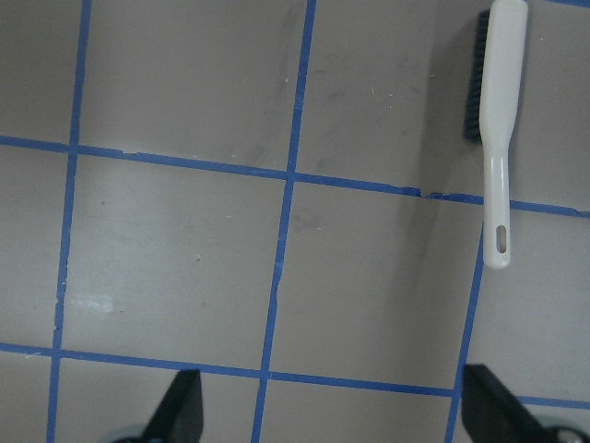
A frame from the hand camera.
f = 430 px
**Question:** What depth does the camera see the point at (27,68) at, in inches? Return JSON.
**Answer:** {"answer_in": 18.3}

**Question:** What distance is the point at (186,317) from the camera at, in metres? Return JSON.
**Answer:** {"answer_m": 0.502}

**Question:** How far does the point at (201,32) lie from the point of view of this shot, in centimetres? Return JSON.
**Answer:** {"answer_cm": 46.9}

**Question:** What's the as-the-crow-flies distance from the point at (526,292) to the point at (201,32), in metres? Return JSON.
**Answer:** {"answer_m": 0.485}

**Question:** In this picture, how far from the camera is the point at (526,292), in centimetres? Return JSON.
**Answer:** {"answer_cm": 51.8}

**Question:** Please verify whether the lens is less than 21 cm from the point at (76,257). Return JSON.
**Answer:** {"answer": false}

